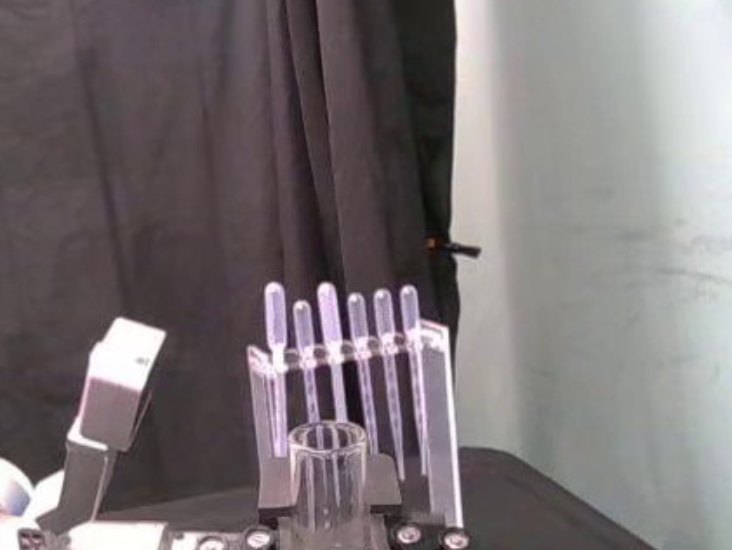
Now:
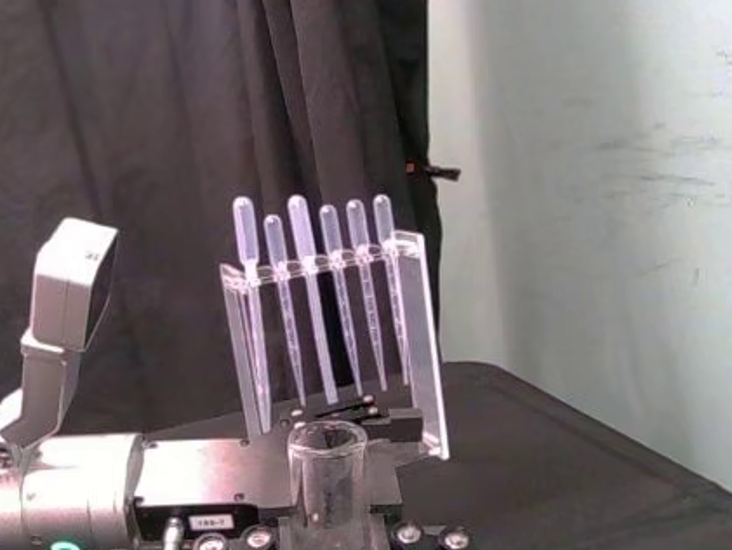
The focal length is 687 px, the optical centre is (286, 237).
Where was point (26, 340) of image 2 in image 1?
[72, 435]
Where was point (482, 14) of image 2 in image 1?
[507, 99]
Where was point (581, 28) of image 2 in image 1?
[605, 121]
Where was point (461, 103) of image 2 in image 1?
[483, 182]
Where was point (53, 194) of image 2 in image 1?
[77, 249]
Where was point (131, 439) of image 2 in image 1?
[160, 529]
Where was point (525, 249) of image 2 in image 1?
[543, 332]
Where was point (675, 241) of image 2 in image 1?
[695, 337]
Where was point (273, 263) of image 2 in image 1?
[300, 348]
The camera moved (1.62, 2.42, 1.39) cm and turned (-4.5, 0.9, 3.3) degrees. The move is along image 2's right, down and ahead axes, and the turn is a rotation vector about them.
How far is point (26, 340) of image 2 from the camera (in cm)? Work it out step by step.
Same point in image 1: (72, 435)
Lens distortion: small
With the camera's turn undone = (72, 435) rotated by (4.5, -0.9, -3.3) degrees = (75, 391)
Parallax in y = 391 - 340 = 51 px
Pixels from centre = 391 - 237 = 154 px
Depth = (focal length * move down - pixels from centre * move ahead) / parallax = (687 * 2.42 - 154 * 1.39) / 51 = (1662.54 - 214.06) / 51 = 1448.48 / 51 = 28.4 cm
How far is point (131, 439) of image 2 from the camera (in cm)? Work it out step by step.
Same point in image 1: (160, 529)
Lens distortion: small
With the camera's turn undone = (160, 529) rotated by (4.5, -0.9, -3.3) degrees = (168, 475)
Parallax in x = 168 - 131 = 37 px
Pixels from centre = 168 - 286 = -118 px
Depth = (focal length * move right - pixels from centre * move ahead) / parallax = (687 * 1.62 - (-118) * 1.39) / 37 = (1112.94 - (-164.02)) / 37 = 1276.96 / 37 = 34.5 cm
